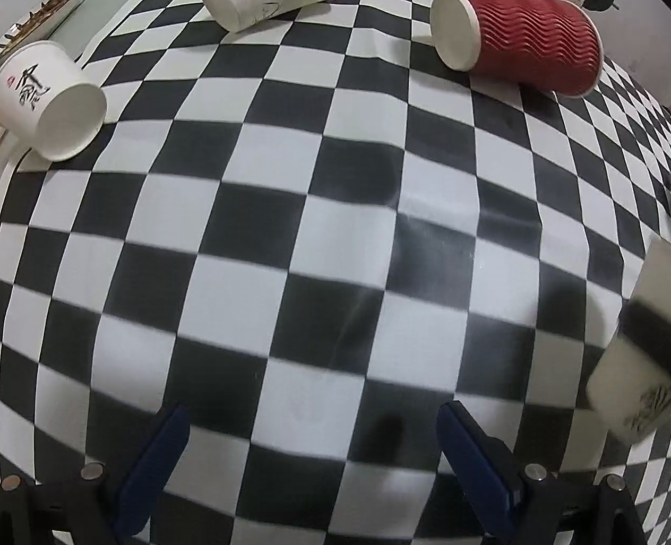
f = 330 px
[request] What's the camera's distance to point [81, 189]?
[reply] approx. 5.9 in
[request] From the camera, how far is point [541, 142]?
[reply] approx. 7.4 in
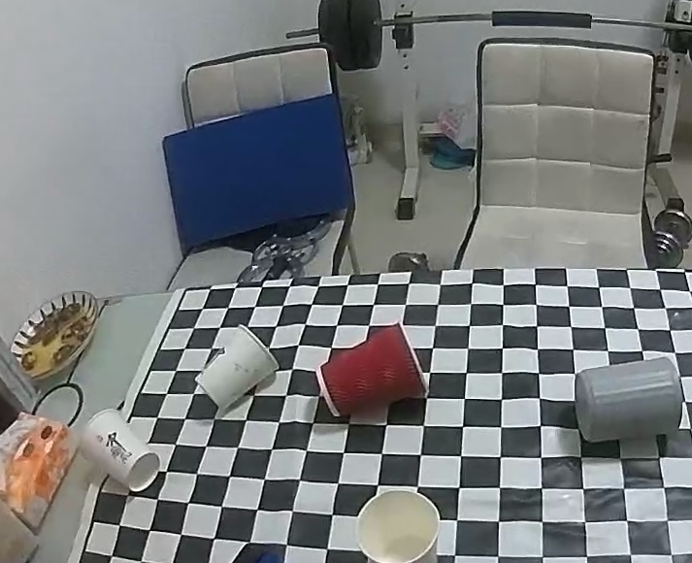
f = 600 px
[request] What's the camera's distance to point [131, 108]?
[reply] approx. 51.4 in
[request] From the camera, how far is point [593, 184]?
[reply] approx. 53.7 in
